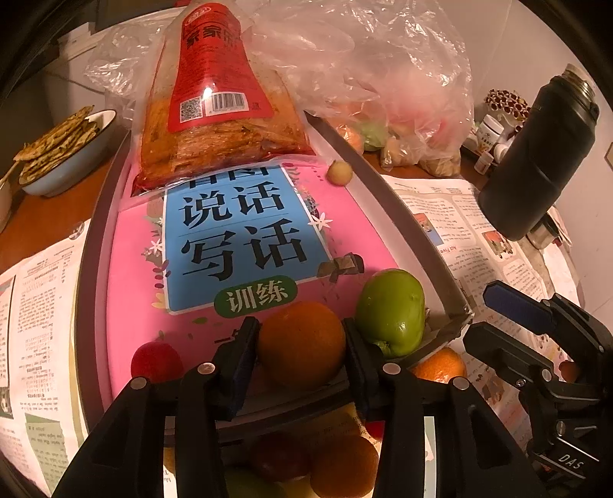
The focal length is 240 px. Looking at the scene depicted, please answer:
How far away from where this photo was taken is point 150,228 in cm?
15.5

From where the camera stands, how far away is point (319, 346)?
0.091m

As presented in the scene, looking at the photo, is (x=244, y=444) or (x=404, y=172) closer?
(x=244, y=444)

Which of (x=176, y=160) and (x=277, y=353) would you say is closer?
(x=277, y=353)

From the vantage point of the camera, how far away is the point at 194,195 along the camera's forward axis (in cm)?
18.1

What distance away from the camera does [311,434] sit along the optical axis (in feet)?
0.351

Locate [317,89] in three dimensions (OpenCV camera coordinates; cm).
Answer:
(1.6, -18.3, 20.1)

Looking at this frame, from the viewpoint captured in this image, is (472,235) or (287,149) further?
(472,235)

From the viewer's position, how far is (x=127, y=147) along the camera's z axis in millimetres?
185

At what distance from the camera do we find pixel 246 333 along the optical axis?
99 mm

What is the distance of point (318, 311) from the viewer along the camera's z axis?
0.335 feet

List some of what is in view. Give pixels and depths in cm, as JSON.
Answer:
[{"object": "orange", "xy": [300, 342], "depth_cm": 9.0}, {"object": "tray", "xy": [406, 225], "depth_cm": 16.5}, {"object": "pink book", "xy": [126, 268], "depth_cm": 13.4}]

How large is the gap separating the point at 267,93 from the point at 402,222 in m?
0.178

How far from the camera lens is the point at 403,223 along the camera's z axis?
0.549 feet

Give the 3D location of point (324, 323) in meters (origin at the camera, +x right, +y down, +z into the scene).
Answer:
(0.009, 0.026, 0.098)

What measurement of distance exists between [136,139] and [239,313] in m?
0.204

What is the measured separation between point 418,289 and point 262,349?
3.20 inches

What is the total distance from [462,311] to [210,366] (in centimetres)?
14.4
